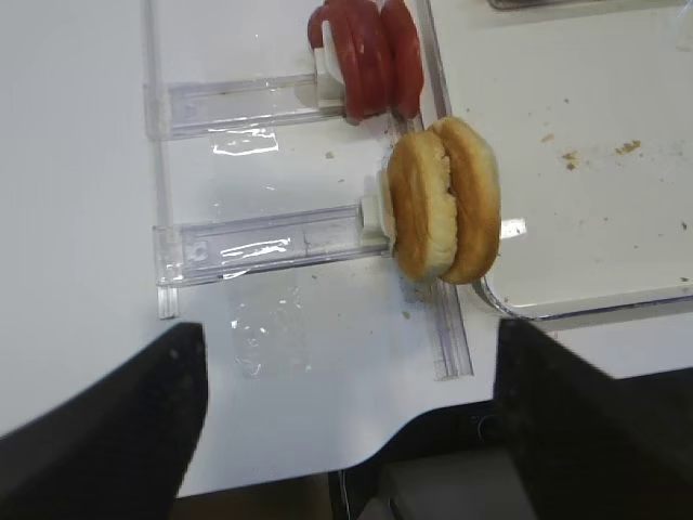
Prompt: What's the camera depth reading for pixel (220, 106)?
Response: About 37.1 cm.

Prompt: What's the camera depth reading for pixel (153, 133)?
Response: About 36.4 cm.

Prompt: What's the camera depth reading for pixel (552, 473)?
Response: About 9.2 cm.

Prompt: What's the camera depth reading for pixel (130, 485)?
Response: About 8.3 cm.

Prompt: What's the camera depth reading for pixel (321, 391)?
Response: About 32.7 cm.

